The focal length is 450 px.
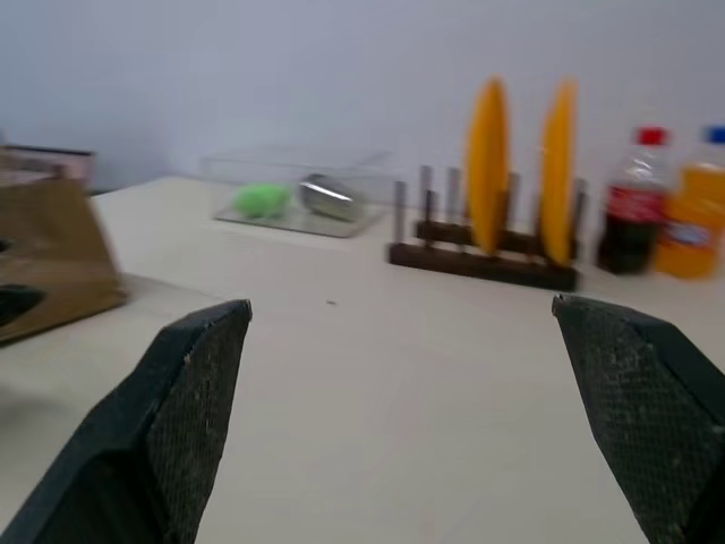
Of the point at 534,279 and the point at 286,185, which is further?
the point at 286,185

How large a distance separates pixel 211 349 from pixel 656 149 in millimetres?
519

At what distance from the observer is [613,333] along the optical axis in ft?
0.264

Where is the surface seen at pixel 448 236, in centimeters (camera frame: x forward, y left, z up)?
(57.5, -11.8, 4.4)

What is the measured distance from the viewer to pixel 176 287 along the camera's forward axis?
1.539ft

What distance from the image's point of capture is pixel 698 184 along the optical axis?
1.480 ft

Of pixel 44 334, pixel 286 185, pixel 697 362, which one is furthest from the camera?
pixel 286 185

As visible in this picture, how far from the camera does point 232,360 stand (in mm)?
91

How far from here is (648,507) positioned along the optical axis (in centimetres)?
7.0

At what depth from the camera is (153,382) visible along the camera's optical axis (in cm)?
6.5

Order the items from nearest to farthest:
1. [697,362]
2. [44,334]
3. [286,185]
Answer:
[697,362]
[44,334]
[286,185]

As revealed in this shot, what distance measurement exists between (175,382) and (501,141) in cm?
43.1

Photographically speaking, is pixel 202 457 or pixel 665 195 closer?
pixel 202 457

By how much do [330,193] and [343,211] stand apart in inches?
1.39

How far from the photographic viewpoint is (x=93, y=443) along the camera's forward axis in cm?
5.7

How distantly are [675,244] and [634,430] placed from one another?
19.61 inches

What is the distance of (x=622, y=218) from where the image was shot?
0.472 metres

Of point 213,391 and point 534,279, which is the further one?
point 534,279

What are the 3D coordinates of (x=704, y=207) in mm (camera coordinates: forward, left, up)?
(452, -356, 64)

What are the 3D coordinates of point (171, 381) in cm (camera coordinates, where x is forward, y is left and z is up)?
(6.5, 2.7, -1.6)

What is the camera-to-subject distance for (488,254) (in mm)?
482

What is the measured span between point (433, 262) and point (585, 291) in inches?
6.25
